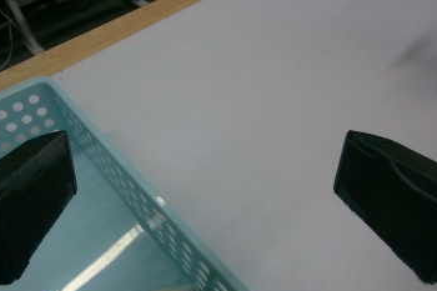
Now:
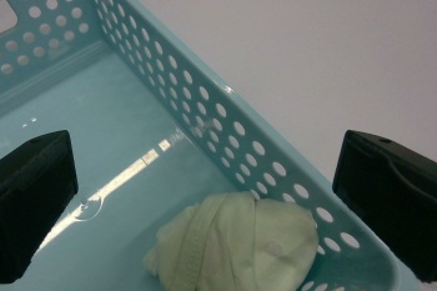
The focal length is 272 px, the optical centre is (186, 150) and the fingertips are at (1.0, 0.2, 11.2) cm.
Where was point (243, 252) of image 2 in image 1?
out of view
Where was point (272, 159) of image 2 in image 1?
[198, 259]
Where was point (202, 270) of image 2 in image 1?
out of view
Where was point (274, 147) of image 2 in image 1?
[196, 250]
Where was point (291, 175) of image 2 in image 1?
[213, 274]
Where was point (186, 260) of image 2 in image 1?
out of view
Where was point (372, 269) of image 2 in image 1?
out of view
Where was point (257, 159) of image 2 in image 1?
[190, 256]
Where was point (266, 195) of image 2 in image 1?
[205, 288]
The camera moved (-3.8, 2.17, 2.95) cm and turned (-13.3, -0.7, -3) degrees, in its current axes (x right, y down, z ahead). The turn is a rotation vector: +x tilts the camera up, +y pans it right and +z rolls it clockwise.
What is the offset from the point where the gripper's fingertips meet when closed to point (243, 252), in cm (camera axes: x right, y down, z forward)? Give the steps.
Match in image 1: out of view, so can't triangulate
Depth by eye ≈ 14.2 cm
Right of the camera = (x − centre x) × depth / focal length = (243 − 186) × 14.2 / 272 = 3.0 cm
Down from the camera = (y − centre y) × depth / focal length = (252 − 150) × 14.2 / 272 = 5.3 cm
From the fingertips = (right, down, depth) − fingertips = (3.0, 5.3, 14.2) − (1.0, 0.2, 11.2) = (2.0, 5.1, 3.0) cm
Is that point where the fingertips would close? no
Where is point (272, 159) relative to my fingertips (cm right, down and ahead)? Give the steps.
Match in image 1: (198, 259)
Lens distortion: small
With the camera's turn undone = (198, 259) rotated by (13.3, 0.7, 3) degrees = (197, 191)
Parallax in x = 197 − 272 = -75 px
Pixels from centre = 197 − 186 = 11 px
Depth = (focal length × move right − pixels from centre × move ahead) / parallax = (272 × (-3.8) − 11 × 2.95) / (-75) = (-1033.6 − 32.45) / (-75) = -1066.05 / (-75) = 14.2 cm
Right of the camera = (x − centre x) × depth / focal length = (272 − 186) × 14.2 / 272 = 4.5 cm
Down from the camera = (y − centre y) × depth / focal length = (159 − 150) × 14.2 / 272 = 0.5 cm
From the fingertips = (right, down, depth) − fingertips = (4.5, 0.5, 14.2) − (1.0, 0.2, 11.2) = (3.5, 0.3, 3.0) cm
Is that point where the fingertips would close? no
